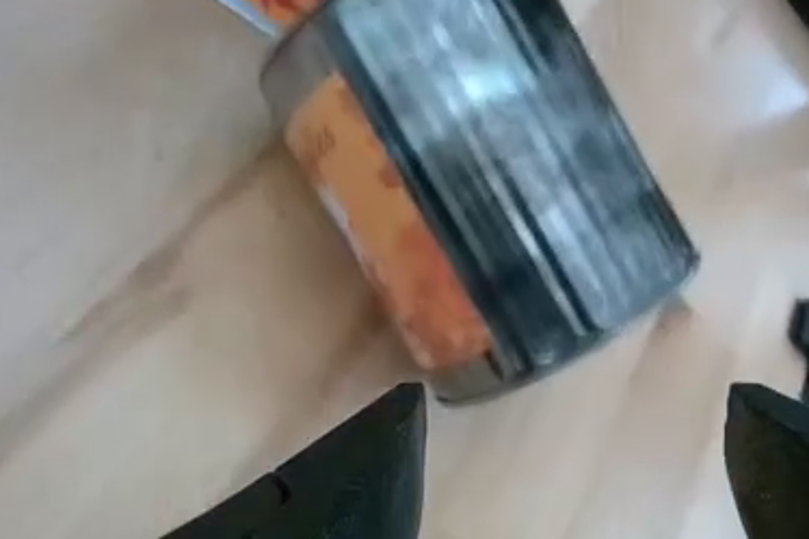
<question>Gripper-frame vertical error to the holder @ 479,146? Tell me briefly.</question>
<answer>It's 1.3 inches up.</answer>
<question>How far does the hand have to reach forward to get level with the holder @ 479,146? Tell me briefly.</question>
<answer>Approximately 2.0 inches.</answer>
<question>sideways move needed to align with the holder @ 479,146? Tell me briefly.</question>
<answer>Something like 0.6 inches to the left.</answer>
